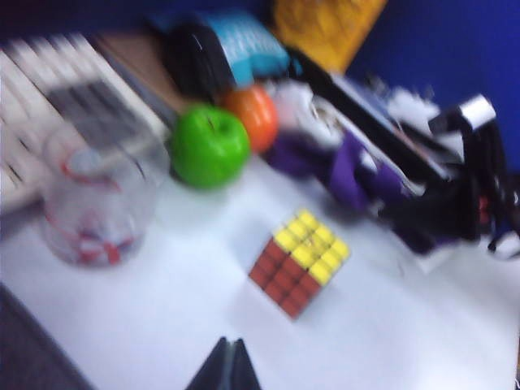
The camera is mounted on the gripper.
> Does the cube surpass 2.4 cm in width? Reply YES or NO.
YES.
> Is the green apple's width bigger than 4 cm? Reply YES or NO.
YES.
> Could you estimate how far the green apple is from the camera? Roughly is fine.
35 cm.
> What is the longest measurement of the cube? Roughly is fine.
8 cm.
